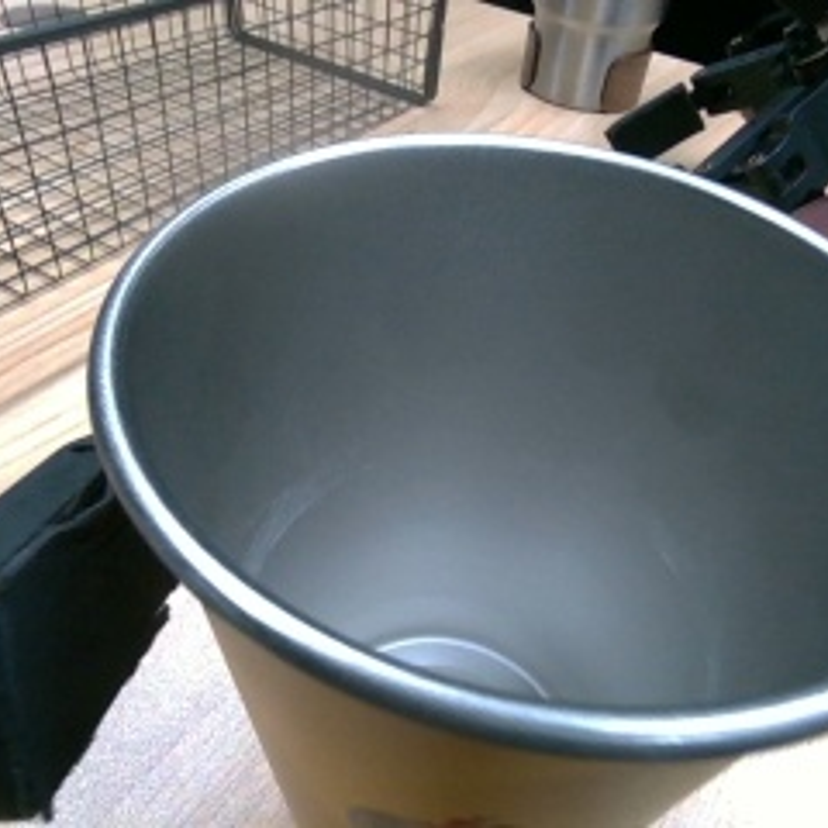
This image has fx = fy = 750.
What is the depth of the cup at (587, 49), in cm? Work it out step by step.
Actual span ≈ 6.5 cm
Opposite edges: (527, 38), (646, 60)
Span in pixels = √((646 − 527)² + (60 − 38)²) = 121 px
Depth = focal length × actual span / span in pixels = 750 × 6.5 / 121 = 40.3 cm
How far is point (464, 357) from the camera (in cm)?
11.2
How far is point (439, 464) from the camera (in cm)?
12.6
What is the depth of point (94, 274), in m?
0.26
